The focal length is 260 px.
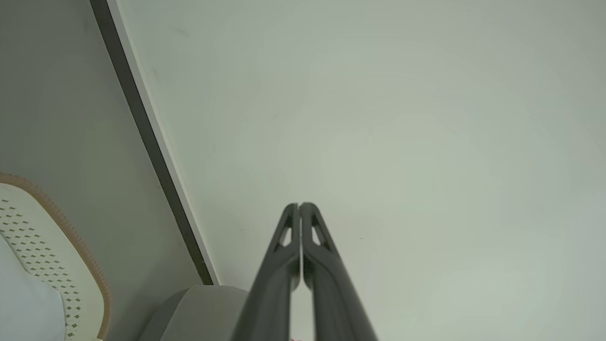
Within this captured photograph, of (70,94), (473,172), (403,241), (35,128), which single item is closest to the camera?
(35,128)

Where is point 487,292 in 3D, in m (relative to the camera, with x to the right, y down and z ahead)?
(0.657, 0.436, 0.907)

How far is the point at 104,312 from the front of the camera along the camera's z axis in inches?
15.07

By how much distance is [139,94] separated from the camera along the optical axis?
65.3cm

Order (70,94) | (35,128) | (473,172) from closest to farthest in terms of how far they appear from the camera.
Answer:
(35,128) → (70,94) → (473,172)

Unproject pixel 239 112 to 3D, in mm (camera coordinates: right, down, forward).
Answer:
(-162, -147, 675)

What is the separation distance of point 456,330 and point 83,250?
4.166 ft

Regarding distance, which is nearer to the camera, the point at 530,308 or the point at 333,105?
the point at 333,105

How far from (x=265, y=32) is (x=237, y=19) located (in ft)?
0.213

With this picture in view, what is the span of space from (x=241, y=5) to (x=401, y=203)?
0.640 m

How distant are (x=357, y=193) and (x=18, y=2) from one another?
0.815 m

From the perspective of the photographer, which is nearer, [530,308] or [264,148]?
[264,148]

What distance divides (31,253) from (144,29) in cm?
50.9

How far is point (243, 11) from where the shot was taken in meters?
0.575

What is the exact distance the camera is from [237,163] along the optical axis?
74.2cm

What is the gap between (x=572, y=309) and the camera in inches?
36.37

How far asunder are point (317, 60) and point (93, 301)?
2.065 feet

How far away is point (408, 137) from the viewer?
2.230 ft

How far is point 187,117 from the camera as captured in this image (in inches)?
27.09

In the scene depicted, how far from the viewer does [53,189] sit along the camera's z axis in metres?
0.462

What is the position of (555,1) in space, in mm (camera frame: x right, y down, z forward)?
(504, -339, 531)

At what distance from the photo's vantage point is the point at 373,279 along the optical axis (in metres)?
0.917

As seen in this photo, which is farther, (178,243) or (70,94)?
(178,243)
